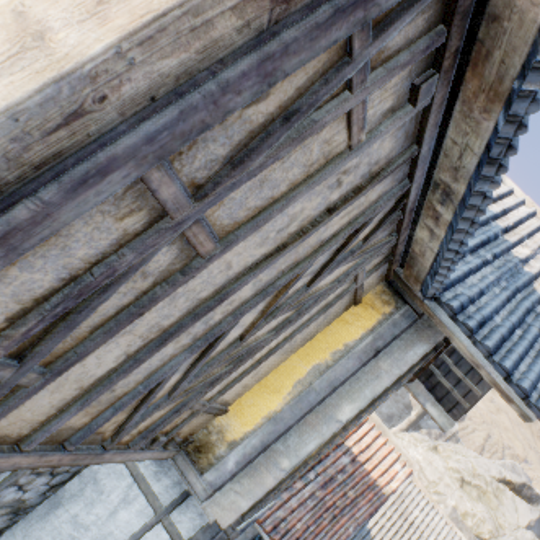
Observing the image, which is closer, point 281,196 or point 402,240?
point 281,196

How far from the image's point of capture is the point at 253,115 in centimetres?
188

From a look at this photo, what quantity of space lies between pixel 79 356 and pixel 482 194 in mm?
2333

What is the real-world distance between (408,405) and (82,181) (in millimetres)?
51178

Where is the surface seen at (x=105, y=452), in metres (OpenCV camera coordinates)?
(-1.09, 1.24, 3.80)

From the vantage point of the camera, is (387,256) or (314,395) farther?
(314,395)

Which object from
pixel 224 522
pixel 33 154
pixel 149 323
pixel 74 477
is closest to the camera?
pixel 33 154

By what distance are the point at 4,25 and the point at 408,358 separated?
193 inches

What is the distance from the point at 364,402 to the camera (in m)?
5.46

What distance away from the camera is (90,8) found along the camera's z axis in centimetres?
142

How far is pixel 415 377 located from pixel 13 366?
24.4 ft

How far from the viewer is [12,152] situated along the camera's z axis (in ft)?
4.77

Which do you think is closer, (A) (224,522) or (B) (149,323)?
(B) (149,323)

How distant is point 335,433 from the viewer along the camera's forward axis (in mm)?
5692

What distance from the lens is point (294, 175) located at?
2442 mm

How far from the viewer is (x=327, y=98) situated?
6.87 ft

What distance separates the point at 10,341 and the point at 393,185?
7.94 feet

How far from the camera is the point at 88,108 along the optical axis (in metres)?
1.48

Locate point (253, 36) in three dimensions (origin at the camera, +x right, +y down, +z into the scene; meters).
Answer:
(-0.04, -0.73, 1.63)

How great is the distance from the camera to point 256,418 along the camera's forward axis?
5.49 meters

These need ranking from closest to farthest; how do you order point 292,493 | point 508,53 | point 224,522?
point 508,53, point 224,522, point 292,493

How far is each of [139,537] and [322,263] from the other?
391cm

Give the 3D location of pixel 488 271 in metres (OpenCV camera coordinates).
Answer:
(2.69, 0.02, 6.10)
